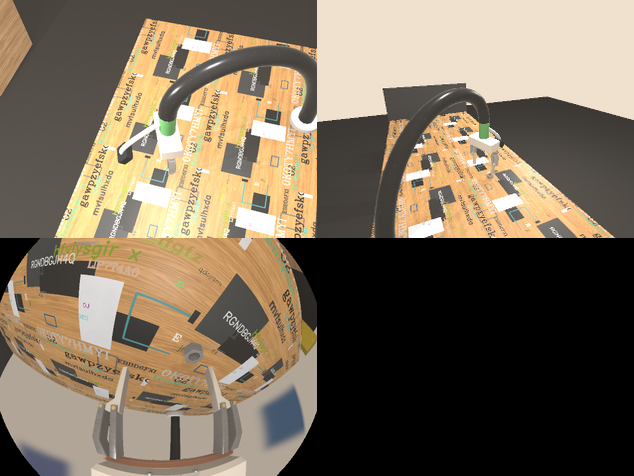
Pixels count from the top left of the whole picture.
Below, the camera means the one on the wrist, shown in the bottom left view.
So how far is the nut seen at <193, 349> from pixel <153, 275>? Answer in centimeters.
Approximately 9.4 centimeters.
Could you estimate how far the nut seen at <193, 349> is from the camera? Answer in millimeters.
About 124 millimeters from the camera.
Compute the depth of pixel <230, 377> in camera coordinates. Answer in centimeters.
20.2 centimeters.
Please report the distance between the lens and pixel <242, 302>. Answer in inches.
Looks like 3.2 inches.
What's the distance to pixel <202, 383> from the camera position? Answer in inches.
Maybe 8.7 inches.
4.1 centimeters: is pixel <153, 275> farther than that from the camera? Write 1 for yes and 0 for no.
1
